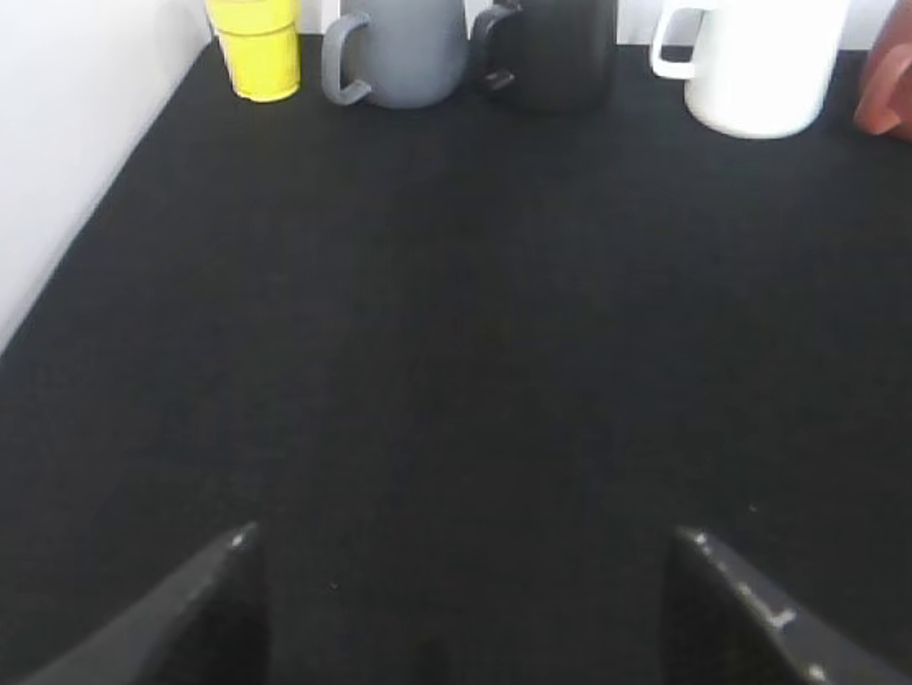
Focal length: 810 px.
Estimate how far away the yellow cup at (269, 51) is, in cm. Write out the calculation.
Real size ≈ 5.0 cm
Endpoints: (223, 51), (299, 51)
Size in the image = 299 - 223 = 76 px
Distance = focal length * real size / size in the image = 810 * 5.0 / 76 = 53.3 cm
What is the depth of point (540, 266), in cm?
43.2
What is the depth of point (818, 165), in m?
0.49
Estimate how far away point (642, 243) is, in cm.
44.3
